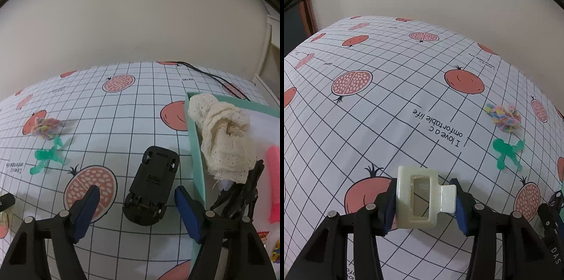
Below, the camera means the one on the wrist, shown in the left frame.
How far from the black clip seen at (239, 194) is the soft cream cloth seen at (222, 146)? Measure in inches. 1.7 inches.
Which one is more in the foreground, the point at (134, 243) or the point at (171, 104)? The point at (134, 243).
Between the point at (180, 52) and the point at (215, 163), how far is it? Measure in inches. 12.1 inches.
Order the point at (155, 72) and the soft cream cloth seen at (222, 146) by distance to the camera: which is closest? The soft cream cloth seen at (222, 146).
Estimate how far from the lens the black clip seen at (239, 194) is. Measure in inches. 3.2 inches.
